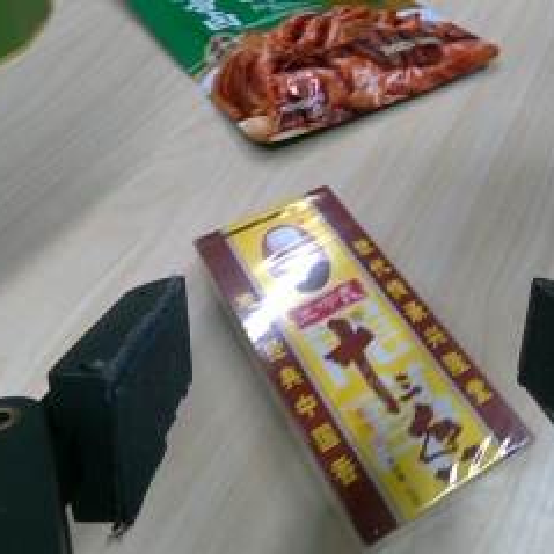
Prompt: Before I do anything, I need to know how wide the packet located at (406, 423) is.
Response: roughly 5.8 cm

